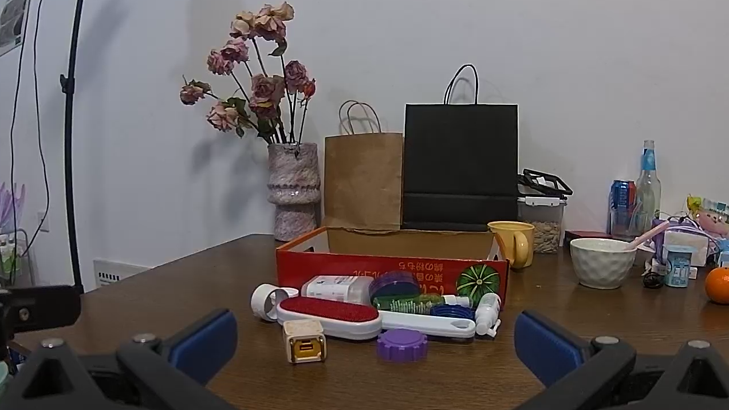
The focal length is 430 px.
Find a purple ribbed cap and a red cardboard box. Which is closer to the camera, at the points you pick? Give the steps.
Purple ribbed cap: at (402, 345), depth ≈ 41.9 cm
Red cardboard box: at (394, 267), depth ≈ 57.3 cm
Compare the depths: 41.9 < 57.3
Closer to the camera: purple ribbed cap
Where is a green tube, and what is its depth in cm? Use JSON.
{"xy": [414, 303], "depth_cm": 51.9}
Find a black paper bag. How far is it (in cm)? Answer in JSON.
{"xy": [460, 166], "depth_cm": 91.1}
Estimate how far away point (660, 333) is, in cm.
43.3
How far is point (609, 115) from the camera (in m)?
0.91
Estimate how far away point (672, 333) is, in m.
0.43
